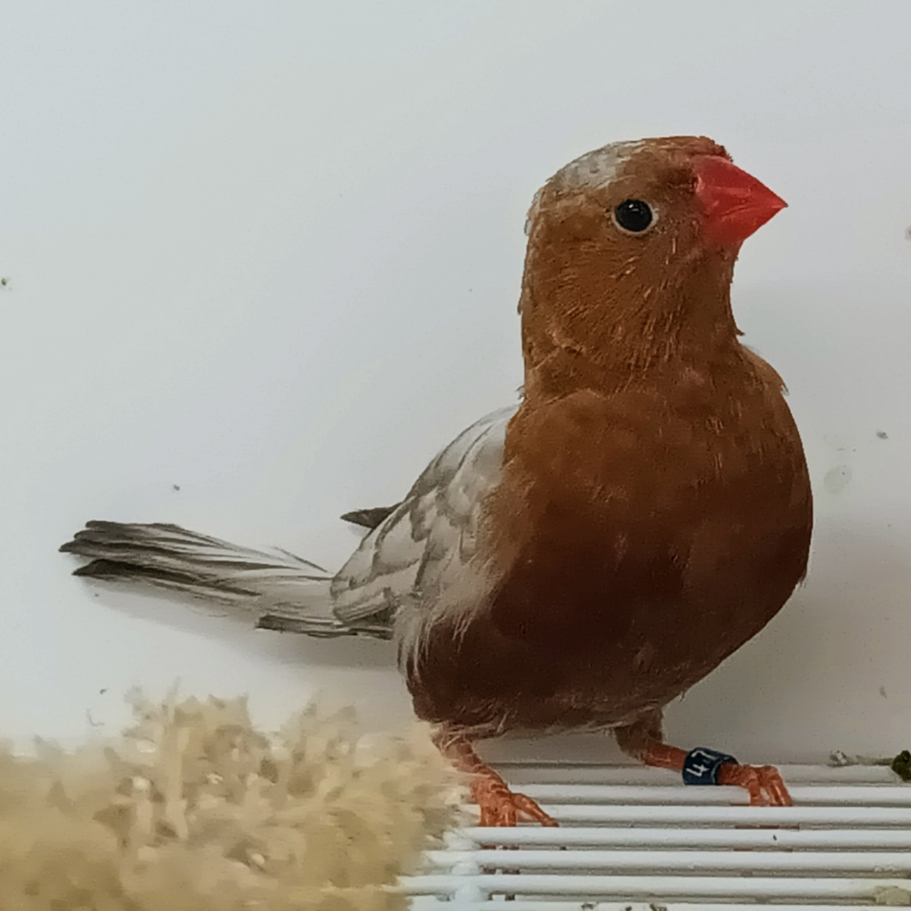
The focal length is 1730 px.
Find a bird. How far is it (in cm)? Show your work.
Position in the image: (572, 493)
Edge pixels: (411, 700), (780, 199)
Apparent size = √((780 - 411)² + (700 - 199)²) = 622 px
Real size ≈ 6.4 cm
Depth = focal length · real size / apparent size = 1730 · 6.4 / 622 = 17.8 cm
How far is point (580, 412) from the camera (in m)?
0.18
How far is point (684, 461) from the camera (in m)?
0.17
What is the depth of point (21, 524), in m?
0.23
